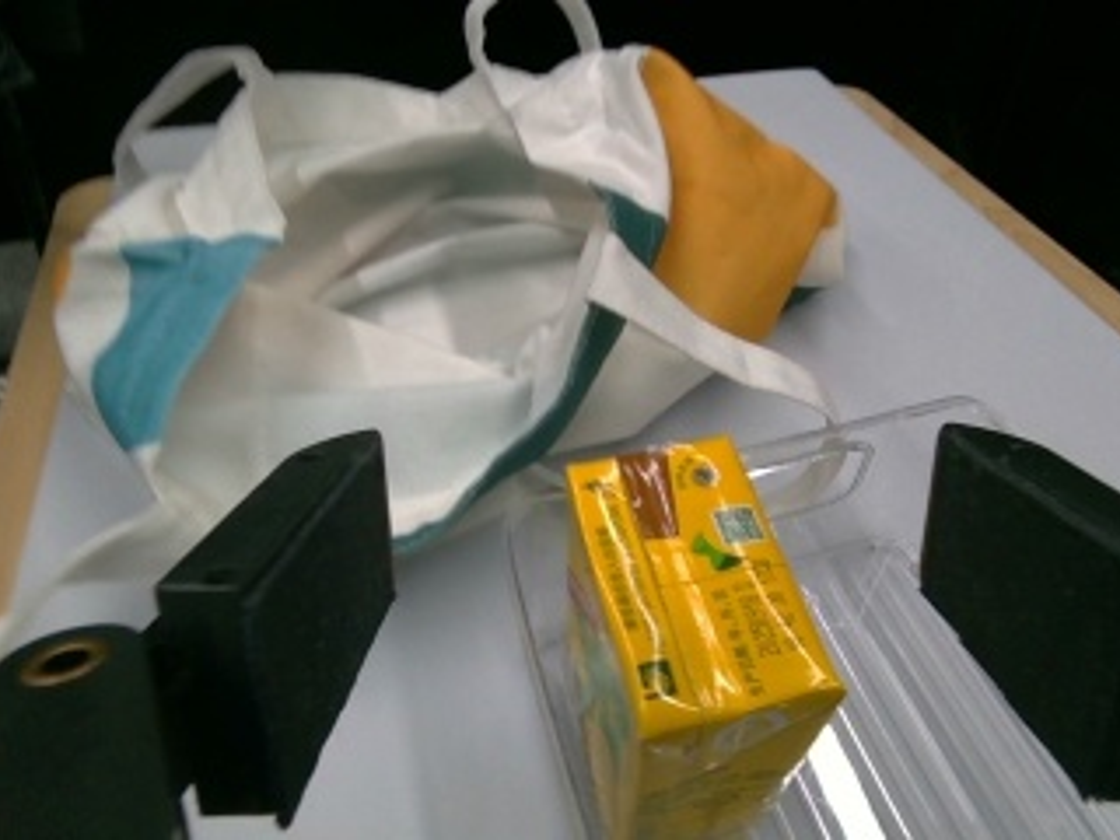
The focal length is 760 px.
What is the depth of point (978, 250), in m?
0.436
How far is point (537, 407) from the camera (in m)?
0.266
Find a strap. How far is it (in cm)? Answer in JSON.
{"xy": [211, 61], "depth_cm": 34.1}
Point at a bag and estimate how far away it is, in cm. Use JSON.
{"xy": [456, 271], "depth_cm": 39.2}
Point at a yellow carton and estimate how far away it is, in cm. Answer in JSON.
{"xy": [705, 673], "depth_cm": 13.9}
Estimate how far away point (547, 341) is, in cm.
27.6
